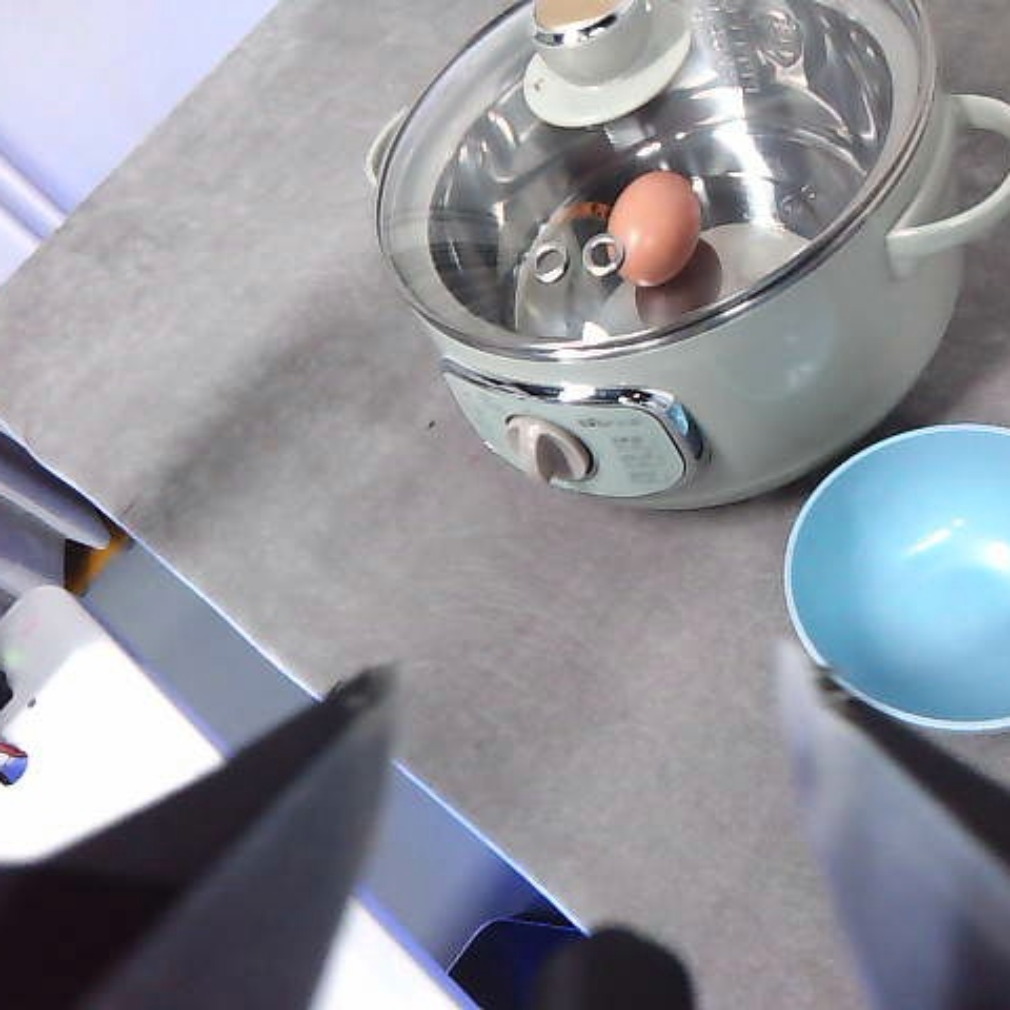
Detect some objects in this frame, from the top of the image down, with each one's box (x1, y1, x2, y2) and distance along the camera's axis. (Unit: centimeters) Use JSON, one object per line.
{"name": "glass lid", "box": [377, 0, 934, 360], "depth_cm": 47.5}
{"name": "brown egg", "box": [608, 170, 701, 286], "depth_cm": 43.4}

